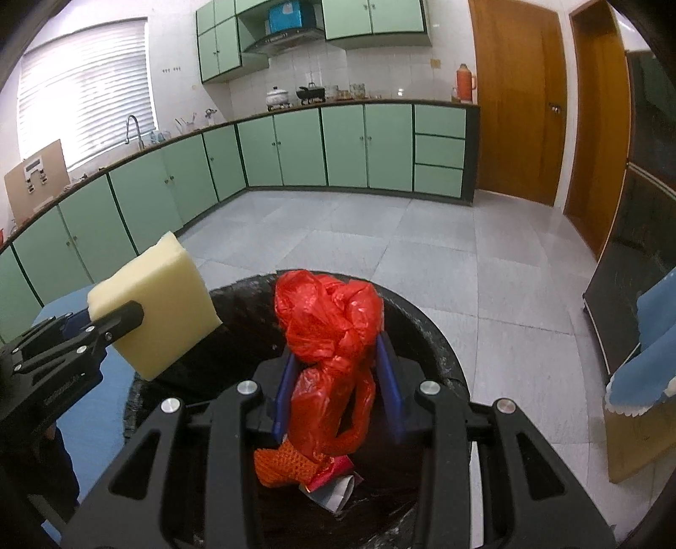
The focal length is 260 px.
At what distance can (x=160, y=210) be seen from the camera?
5.120 ft

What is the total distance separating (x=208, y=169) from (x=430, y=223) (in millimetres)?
1831

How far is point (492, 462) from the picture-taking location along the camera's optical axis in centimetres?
5.1

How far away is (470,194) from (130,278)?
193.3 centimetres

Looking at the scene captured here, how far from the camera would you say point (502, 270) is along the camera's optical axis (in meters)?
1.095

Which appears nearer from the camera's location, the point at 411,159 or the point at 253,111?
the point at 411,159

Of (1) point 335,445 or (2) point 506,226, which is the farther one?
(2) point 506,226

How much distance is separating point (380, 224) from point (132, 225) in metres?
1.721

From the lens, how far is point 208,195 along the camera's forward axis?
1979 mm

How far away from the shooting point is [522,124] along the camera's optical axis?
4.813ft

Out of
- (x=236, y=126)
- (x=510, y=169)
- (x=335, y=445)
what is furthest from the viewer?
(x=236, y=126)

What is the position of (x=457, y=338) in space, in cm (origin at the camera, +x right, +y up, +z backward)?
(41.0, -21.5, -83.2)

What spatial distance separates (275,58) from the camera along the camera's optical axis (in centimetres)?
188.2

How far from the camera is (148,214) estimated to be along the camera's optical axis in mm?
1463

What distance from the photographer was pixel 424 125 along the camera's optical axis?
147.9 cm

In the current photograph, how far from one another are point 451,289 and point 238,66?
2.573 meters

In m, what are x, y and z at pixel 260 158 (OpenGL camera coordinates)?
(-0.746, 1.099, -2.146)

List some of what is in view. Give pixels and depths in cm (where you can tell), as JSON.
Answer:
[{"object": "foam block", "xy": [156, 304], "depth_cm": 15.1}, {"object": "bin", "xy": [427, 338], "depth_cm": 22.1}, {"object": "blue cloth", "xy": [651, 338]}, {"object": "crumpled red plastic bag", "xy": [330, 334], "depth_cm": 10.6}]
